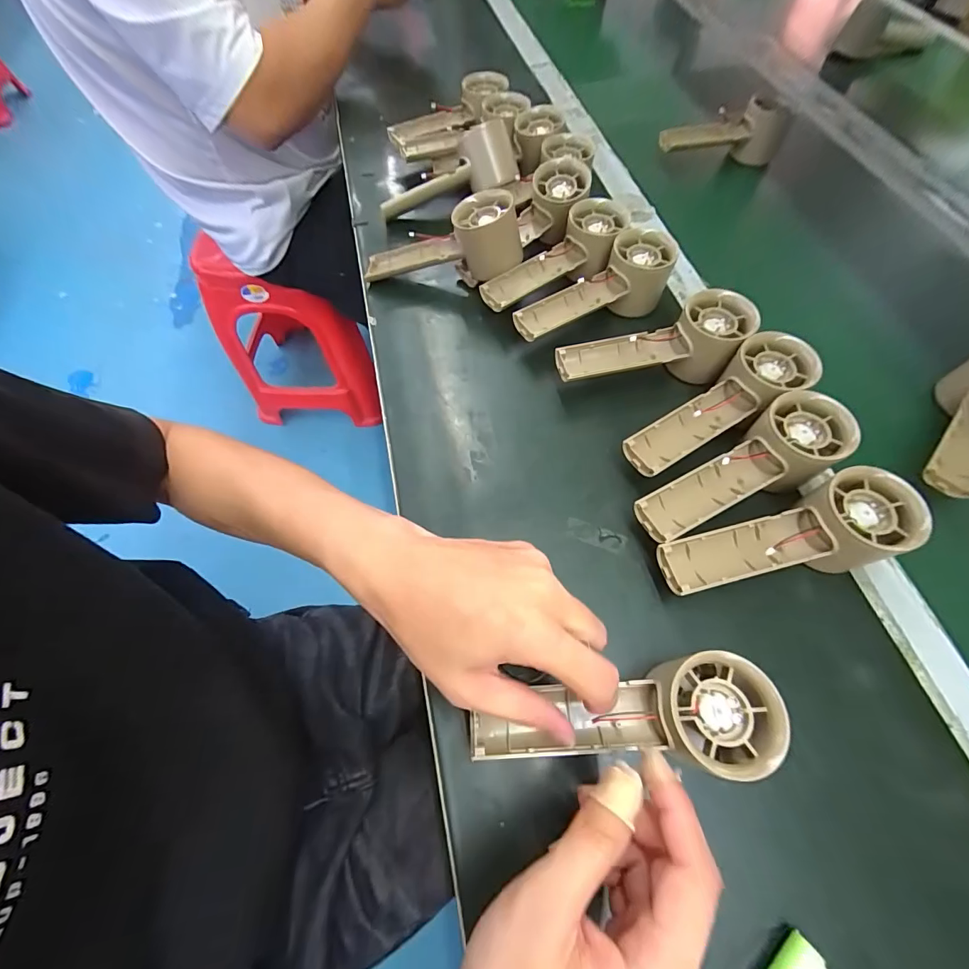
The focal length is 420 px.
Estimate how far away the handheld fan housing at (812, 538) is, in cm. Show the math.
Edges: (663, 578), (922, 496)
Real size ≈ 17.5 cm
Apparent size = √((922 − 663)² + (578 − 496)²) = 272 px
Distance from the camera = focal length × real size / apparent size = 420 × 17.5 / 272 = 27.0 cm
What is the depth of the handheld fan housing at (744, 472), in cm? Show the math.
Edges: (639, 523), (846, 407)
Real size ≈ 17.1 cm
Apparent size = √((846 − 639)² + (523 − 407)²) = 237 px
Distance from the camera = focal length × real size / apparent size = 420 × 17.1 / 237 = 30.3 cm
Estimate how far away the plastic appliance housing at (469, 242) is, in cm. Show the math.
Edges: (366, 282), (515, 203)
Real size ≈ 16.5 cm
Apparent size = √((515 − 366)² + (282 − 203)²) = 169 px
Distance from the camera = focal length × real size / apparent size = 420 × 16.5 / 169 = 41.0 cm
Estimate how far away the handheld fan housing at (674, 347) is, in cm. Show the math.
Edges: (564, 381), (754, 305)
Real size ≈ 17.3 cm
Apparent size = √((754 − 564)² + (381 − 305)²) = 205 px
Distance from the camera = focal length × real size / apparent size = 420 × 17.3 / 205 = 35.4 cm
